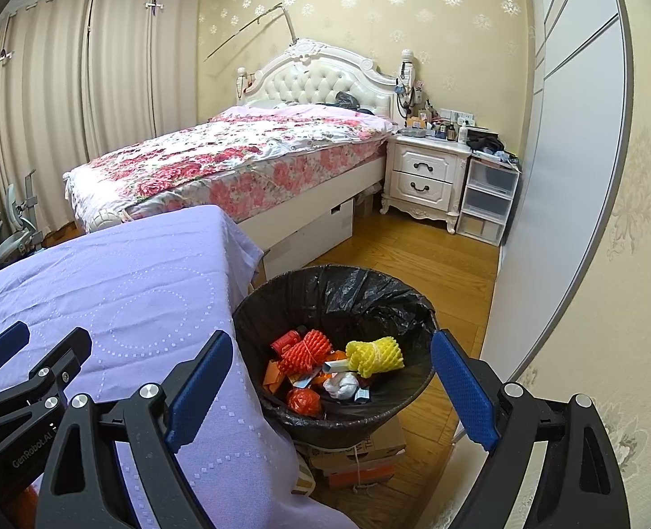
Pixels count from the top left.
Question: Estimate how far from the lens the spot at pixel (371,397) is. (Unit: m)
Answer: 0.325 m

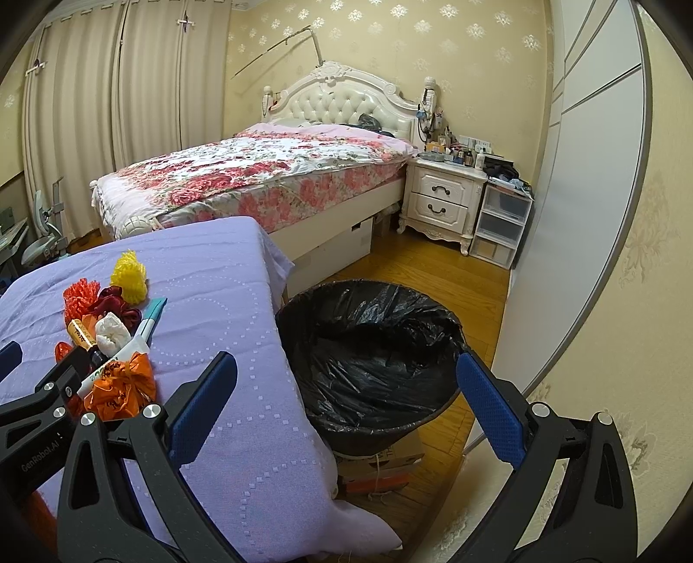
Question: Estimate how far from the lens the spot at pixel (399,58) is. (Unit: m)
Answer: 1.579 m

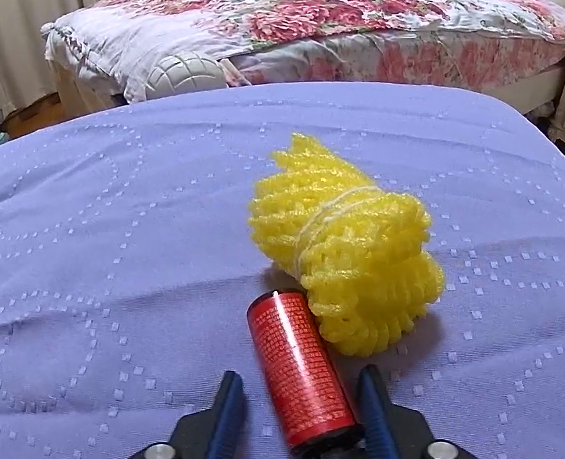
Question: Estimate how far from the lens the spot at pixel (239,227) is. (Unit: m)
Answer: 0.175 m

